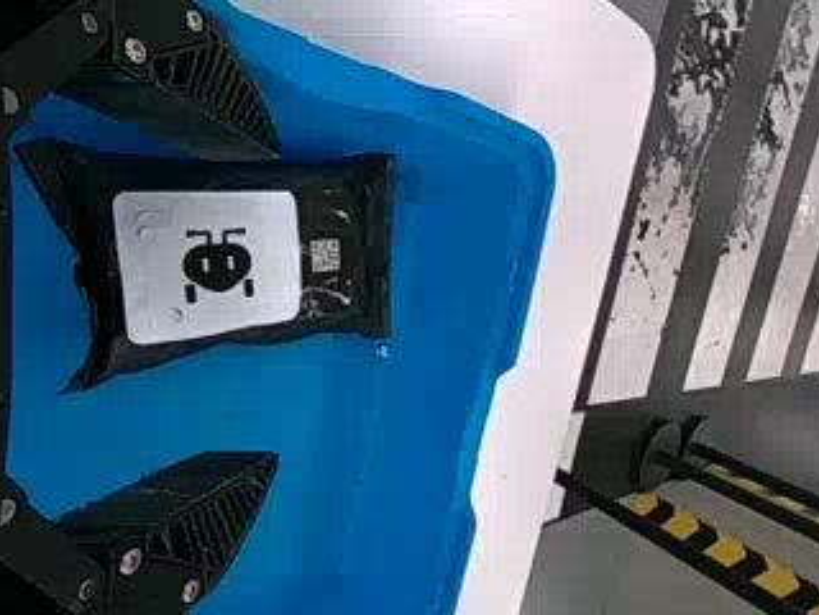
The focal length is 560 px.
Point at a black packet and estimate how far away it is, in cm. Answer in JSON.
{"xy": [341, 190], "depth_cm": 24.7}
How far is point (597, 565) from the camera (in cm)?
230.9
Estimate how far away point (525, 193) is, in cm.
27.1
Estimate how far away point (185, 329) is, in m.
0.198
